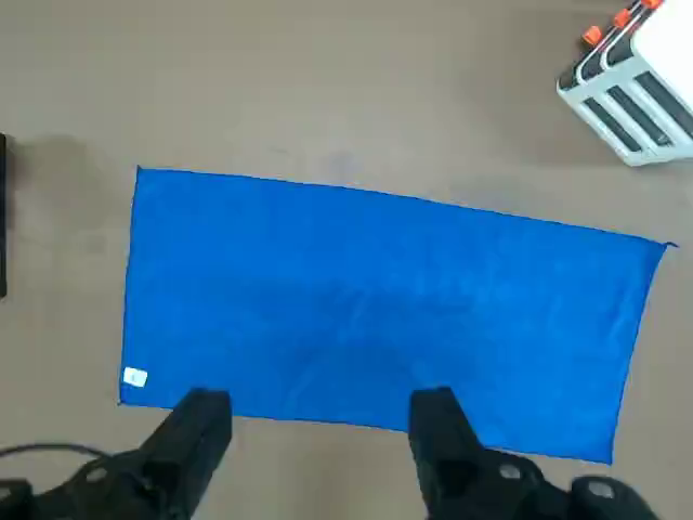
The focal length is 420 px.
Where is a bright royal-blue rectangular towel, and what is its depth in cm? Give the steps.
Location: (318, 302)
Edges: (127, 282), (634, 344)
Size in the image = √((634 − 127)² + (344 − 282)²) = 511 px
Actual size ≈ 74.4 cm
Distance from the camera = focal length × actual size ÷ size in the image = 420 × 74.4 ÷ 511 = 61.2 cm
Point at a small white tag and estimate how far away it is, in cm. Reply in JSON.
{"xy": [133, 376], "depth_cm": 60.3}
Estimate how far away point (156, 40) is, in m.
0.558
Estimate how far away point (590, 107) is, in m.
0.545
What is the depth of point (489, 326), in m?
0.608
